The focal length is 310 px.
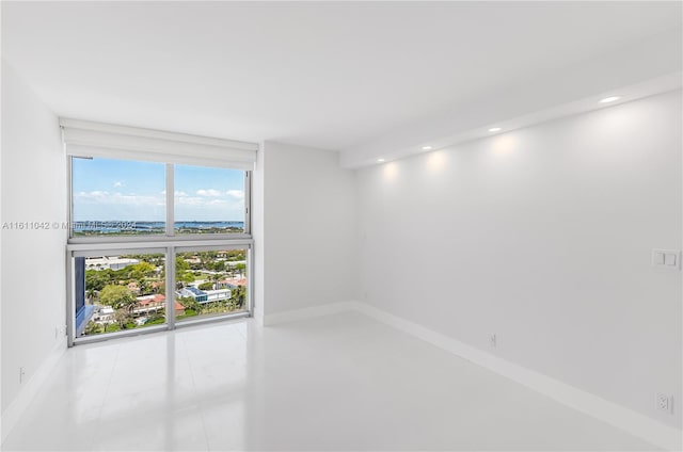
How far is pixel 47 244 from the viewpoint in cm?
303

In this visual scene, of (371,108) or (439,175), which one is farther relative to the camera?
(439,175)

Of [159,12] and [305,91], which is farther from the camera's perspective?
[305,91]

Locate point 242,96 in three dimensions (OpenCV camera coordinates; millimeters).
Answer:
(-900, -1183, 2826)

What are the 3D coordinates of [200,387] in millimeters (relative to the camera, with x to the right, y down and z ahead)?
(-1251, 1431, 2742)

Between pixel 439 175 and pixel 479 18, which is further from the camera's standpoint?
pixel 439 175

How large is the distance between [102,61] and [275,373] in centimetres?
293

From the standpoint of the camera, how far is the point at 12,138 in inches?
90.8

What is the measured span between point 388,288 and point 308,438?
2626mm

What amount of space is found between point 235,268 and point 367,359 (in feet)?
8.46

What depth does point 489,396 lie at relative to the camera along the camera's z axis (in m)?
2.63

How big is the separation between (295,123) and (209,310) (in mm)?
3054

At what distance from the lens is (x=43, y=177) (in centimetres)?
291

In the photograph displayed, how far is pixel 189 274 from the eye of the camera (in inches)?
177

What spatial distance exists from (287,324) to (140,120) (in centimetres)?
315

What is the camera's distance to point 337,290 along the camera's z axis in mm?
5004

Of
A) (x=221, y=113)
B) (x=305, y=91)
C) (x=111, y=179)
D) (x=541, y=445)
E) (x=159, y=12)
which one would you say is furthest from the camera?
(x=111, y=179)

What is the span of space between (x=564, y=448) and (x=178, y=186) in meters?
4.90

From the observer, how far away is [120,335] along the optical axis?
3.97 meters

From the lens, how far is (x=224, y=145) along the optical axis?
4332 millimetres

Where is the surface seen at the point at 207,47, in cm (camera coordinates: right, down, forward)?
(-88, -117, 203)

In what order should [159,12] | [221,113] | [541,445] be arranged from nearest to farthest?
[159,12]
[541,445]
[221,113]

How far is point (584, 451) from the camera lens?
199cm
